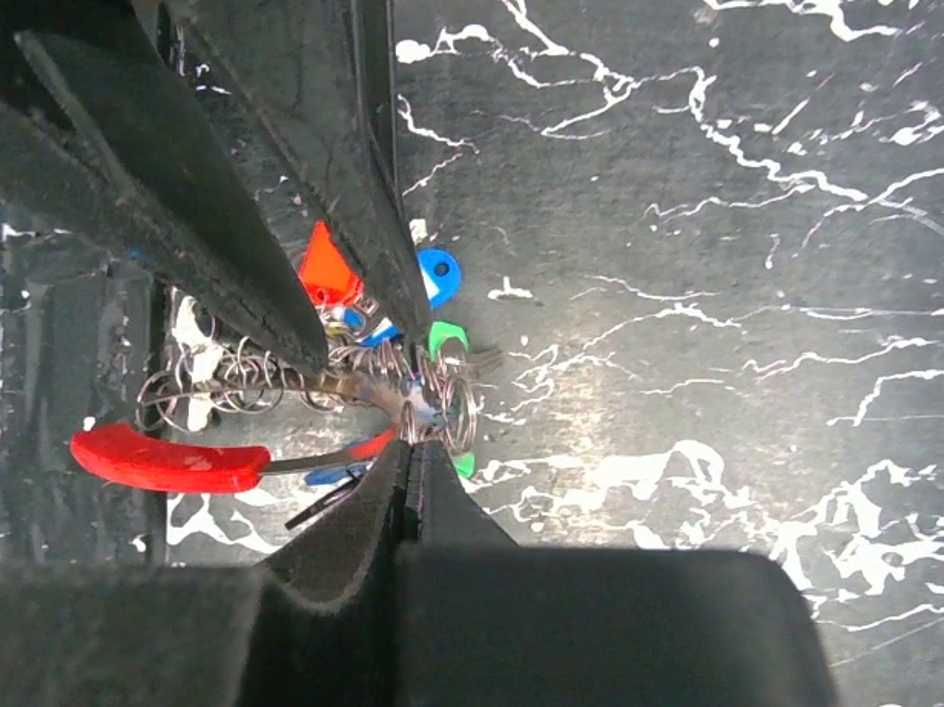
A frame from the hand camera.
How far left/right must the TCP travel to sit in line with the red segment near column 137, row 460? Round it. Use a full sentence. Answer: The left-right offset of the red segment near column 137, row 460 with respect to the end effector is 6 centimetres to the left.
